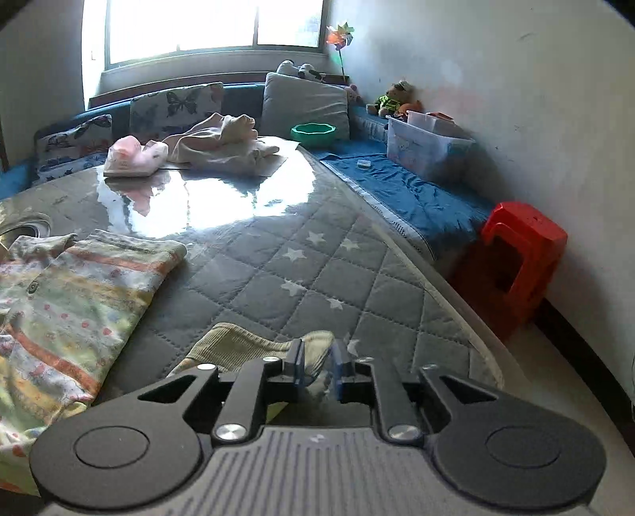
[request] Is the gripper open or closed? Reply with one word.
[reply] Open
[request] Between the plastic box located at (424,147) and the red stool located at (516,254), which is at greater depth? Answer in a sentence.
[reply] I'd go with the plastic box.
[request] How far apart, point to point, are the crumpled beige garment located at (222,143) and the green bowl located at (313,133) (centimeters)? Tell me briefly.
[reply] ~117.1 centimeters
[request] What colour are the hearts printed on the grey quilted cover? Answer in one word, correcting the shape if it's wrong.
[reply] Stars
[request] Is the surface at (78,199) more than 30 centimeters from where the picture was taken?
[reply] yes
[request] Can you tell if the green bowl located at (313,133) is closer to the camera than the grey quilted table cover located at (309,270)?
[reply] no
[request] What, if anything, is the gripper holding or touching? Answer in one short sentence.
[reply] The gripper isn't clearly holding anything, though a beige ribbed cloth lies right at its fingertips and may be touching them.
